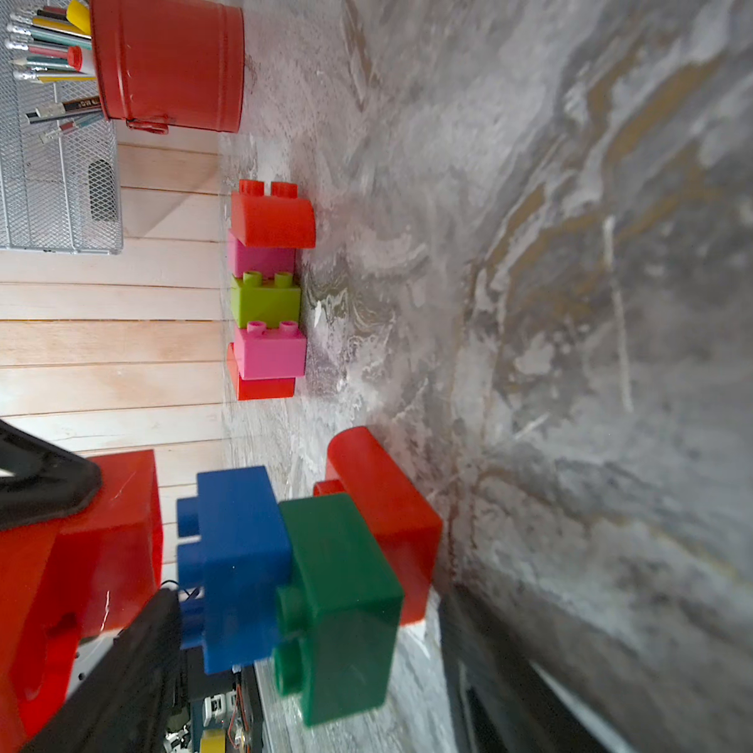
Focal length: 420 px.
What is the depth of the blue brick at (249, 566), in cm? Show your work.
Actual size ≈ 2.3 cm
Endpoints: (179, 575), (292, 562)
Size in pixels = sqrt((292 - 179)^2 + (575 - 562)^2) = 114 px
Depth = focal length * actual size / size in pixels = 420 * 2.3 / 114 = 8.5 cm
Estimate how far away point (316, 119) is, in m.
0.182
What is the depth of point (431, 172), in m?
0.103
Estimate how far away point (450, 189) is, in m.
0.097
